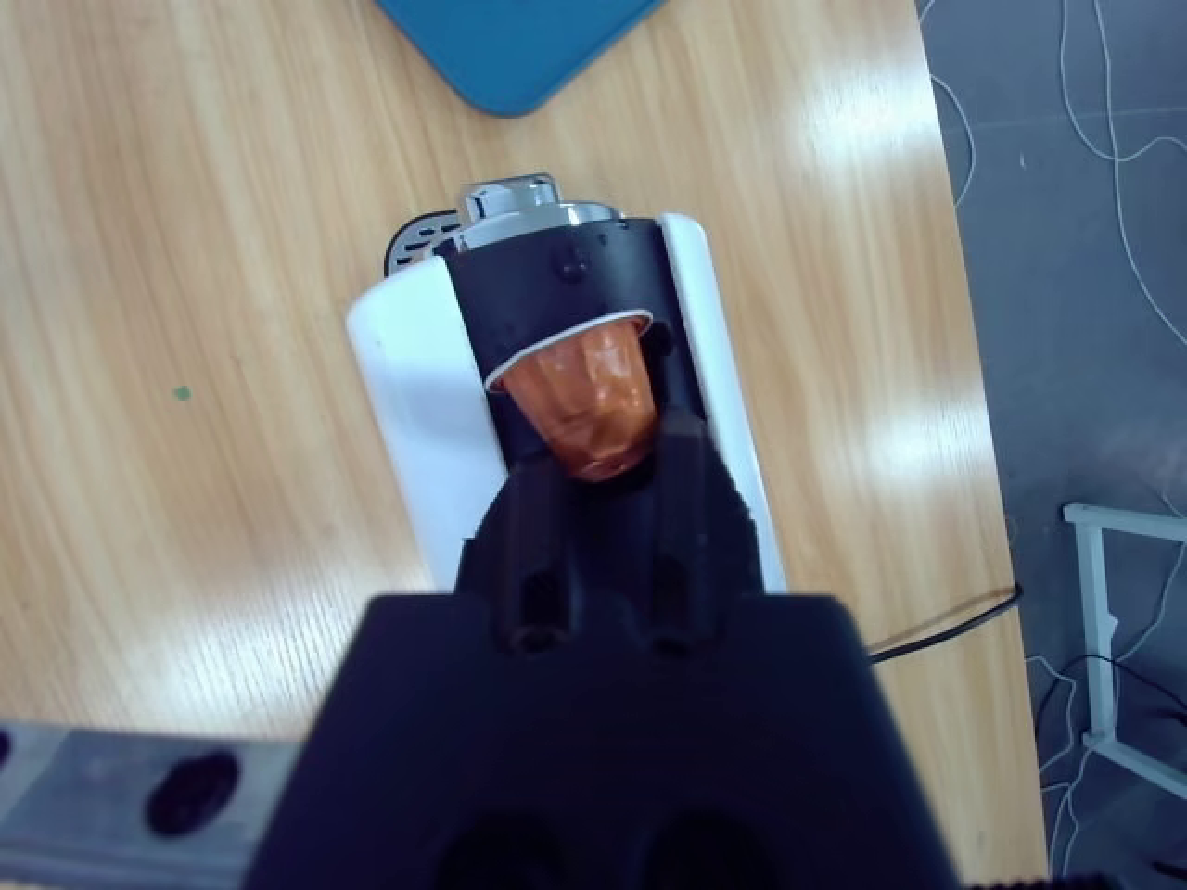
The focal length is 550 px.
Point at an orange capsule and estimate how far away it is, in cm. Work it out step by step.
Location: (590, 406)
Edges: (566, 337), (625, 471)
Apparent span = sqrt((625 - 566)^2 + (471 - 337)^2) = 146 px
Physical span ≈ 2.8 cm
Distance from the camera = focal length * physical span / apparent span = 550 * 2.8 / 146 = 10.5 cm
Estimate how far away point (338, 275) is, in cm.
30.1
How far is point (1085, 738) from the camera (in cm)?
157.9
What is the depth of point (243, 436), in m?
0.294
